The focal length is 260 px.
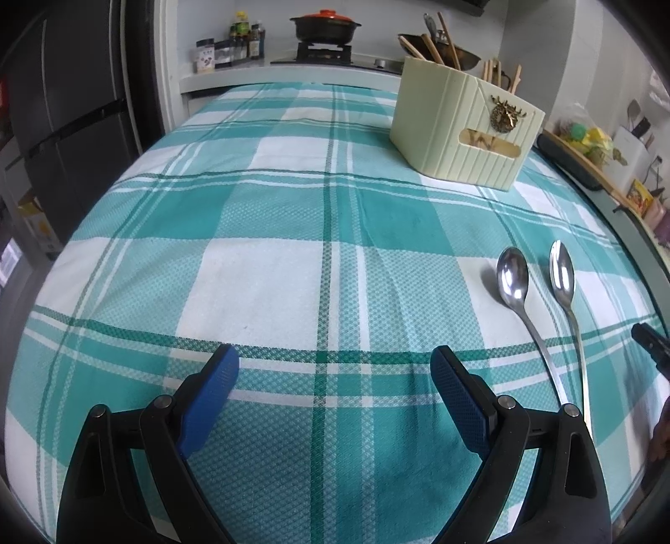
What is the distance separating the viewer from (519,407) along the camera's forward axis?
0.062 meters

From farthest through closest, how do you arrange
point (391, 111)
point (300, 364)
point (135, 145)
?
point (135, 145), point (391, 111), point (300, 364)

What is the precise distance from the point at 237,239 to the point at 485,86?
10.31 inches

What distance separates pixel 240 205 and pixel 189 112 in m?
0.665

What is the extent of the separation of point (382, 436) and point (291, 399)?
0.149 feet

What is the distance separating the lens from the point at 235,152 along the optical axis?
25.0 centimetres

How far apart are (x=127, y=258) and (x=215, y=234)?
73 millimetres

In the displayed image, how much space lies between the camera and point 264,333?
127 millimetres

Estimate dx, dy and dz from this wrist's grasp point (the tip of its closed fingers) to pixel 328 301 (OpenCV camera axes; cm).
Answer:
(-0.2, -2.2, 1.3)

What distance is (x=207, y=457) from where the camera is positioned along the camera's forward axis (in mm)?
84

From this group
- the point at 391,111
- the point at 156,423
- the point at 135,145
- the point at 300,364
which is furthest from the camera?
the point at 135,145

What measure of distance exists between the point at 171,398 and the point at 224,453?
41mm

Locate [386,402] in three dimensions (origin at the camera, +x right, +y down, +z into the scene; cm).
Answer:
(2.5, 5.9, 11.0)

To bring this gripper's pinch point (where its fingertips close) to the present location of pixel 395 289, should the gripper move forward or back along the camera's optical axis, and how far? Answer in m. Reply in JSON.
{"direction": "forward", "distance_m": 0.022}

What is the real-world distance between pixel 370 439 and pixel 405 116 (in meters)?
0.316

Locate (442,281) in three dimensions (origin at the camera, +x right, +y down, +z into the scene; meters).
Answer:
(0.072, 0.003, 0.161)

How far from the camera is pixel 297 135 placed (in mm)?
288

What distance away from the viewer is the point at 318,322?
0.134 meters

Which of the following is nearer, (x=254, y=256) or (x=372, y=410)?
(x=372, y=410)

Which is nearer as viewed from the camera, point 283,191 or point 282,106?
point 283,191

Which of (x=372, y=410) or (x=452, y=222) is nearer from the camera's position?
(x=372, y=410)

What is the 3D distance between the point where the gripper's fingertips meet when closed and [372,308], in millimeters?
31

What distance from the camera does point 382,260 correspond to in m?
0.167

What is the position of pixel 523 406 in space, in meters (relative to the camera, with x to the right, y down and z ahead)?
(0.112, 0.076, 0.107)

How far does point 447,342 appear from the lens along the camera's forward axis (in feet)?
0.435

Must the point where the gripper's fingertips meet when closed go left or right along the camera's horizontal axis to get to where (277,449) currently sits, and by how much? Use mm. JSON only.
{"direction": "left", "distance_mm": 23}

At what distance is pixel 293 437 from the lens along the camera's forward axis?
0.096 meters
